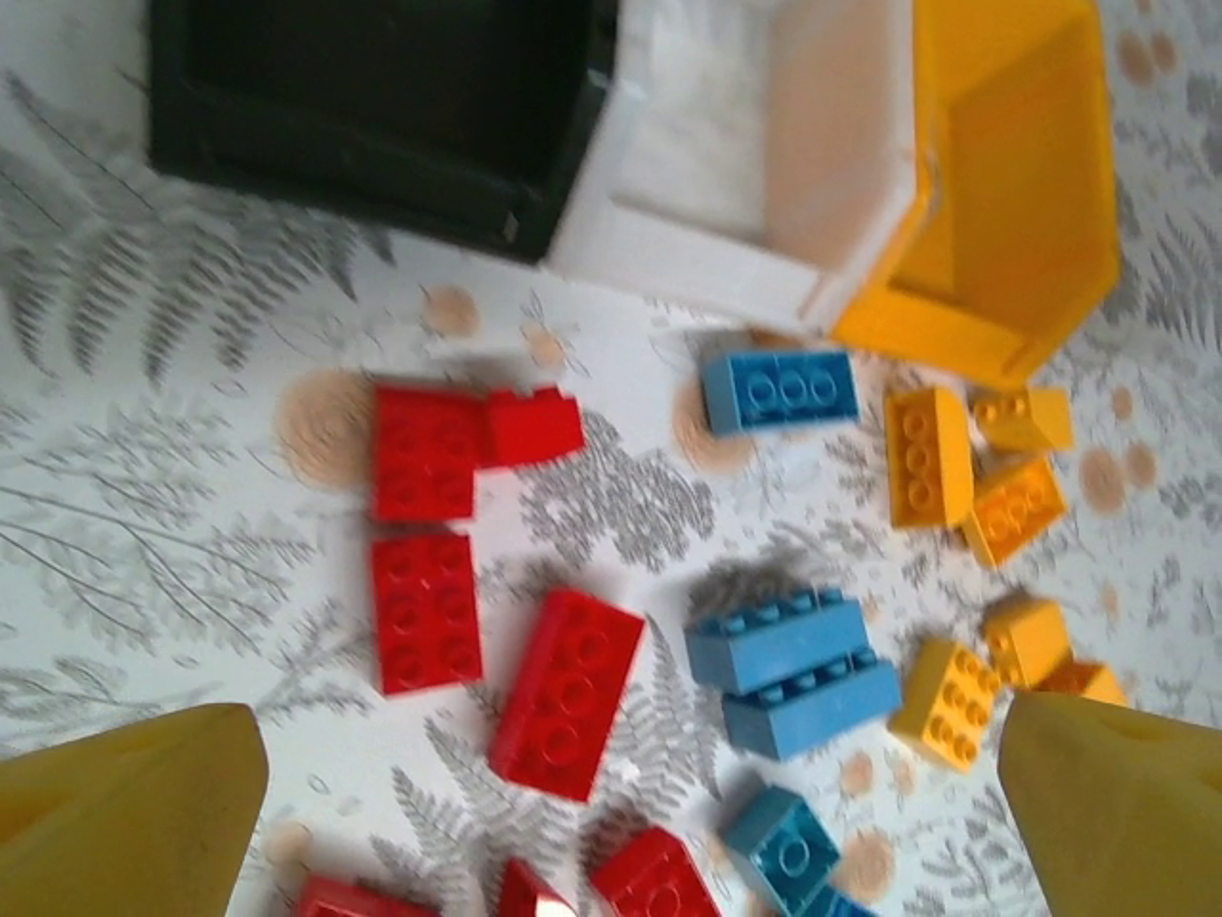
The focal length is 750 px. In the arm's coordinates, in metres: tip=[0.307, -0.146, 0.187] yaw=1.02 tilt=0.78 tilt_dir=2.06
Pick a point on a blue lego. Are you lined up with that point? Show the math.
Blue lego: at (757, 390)
Going straight down, the gripper lands at: (410, 663)
Gap right in the image ≈ 0.136 m
Gap up in the image ≈ 0.102 m
Image right, in the arm's axes = (cos(yaw), sin(yaw)) = (cos(1.02), sin(1.02)) = (0.523, 0.852)
Image up, in the arm's axes = (-sin(yaw), cos(yaw)) = (-0.852, 0.523)
Move = gap right × image right + gap up × image up = 0.136 × (0.523, 0.852) + 0.102 × (-0.852, 0.523) = (-0.016, 0.169) m
Goal = tip + move = (0.307, -0.146) + (-0.016, 0.169) = (0.291, 0.023) m
Length of the move = √((-0.016)² + 0.169²) = 0.170 m
Lined up (within 0.02 m)? 0.170 ≥ 0.02, so no
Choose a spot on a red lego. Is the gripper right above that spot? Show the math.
Red lego: at (554, 730)
Going straight down, the gripper lands at: (410, 663)
Gap right in the image ≈ 0.047 m
Gap up in the image ≈ -0.024 m
Image right, in the arm's axes = (cos(yaw), sin(yaw)) = (cos(1.02), sin(1.02)) = (0.523, 0.852)
Image up, in the arm's axes = (-sin(yaw), cos(yaw)) = (-0.852, 0.523)
Move = gap right × image right + gap up × image up = 0.047 × (0.523, 0.852) + (-0.024) × (-0.852, 0.523) = (0.045, 0.027) m
Goal = tip + move = (0.307, -0.146) + (0.045, 0.027) = (0.352, -0.119) m
Length of the move = √(0.045² + 0.027²) = 0.052 m
Lined up (within 0.02 m)? 0.052 ≥ 0.02, so no
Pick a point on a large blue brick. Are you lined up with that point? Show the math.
Large blue brick: at (745, 650)
Going straight down, the gripper lands at: (410, 663)
Gap right in the image ≈ 0.116 m
Gap up in the image ≈ 0.000 m
Image right, in the arm's axes = (cos(yaw), sin(yaw)) = (cos(1.02), sin(1.02)) = (0.523, 0.852)
Image up, in the arm's axes = (-sin(yaw), cos(yaw)) = (-0.852, 0.523)
Move = gap right × image right + gap up × image up = 0.116 × (0.523, 0.852) + 0.000 × (-0.852, 0.523) = (0.061, 0.099) m
Goal = tip + move = (0.307, -0.146) + (0.061, 0.099) = (0.368, -0.047) m
Length of the move = √(0.061² + 0.099²) = 0.116 m
Lined up (within 0.02 m)? 0.116 ≥ 0.02, so no
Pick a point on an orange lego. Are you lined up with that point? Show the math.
Orange lego: at (951, 688)
Going straight down, the gripper lands at: (410, 663)
Gap right in the image ≈ 0.230 m
Gap up in the image ≈ -0.022 m
Image right, in the arm's axes = (cos(yaw), sin(yaw)) = (cos(1.02), sin(1.02)) = (0.523, 0.852)
Image up, in the arm's axes = (-sin(yaw), cos(yaw)) = (-0.852, 0.523)
Move = gap right × image right + gap up × image up = 0.230 × (0.523, 0.852) + (-0.022) × (-0.852, 0.523) = (0.139, 0.184) m
Goal = tip + move = (0.307, -0.146) + (0.139, 0.184) = (0.446, 0.038) m
Length of the move = √(0.139² + 0.184²) = 0.231 m
Lined up (within 0.02 m)? 0.231 ≥ 0.02, so no
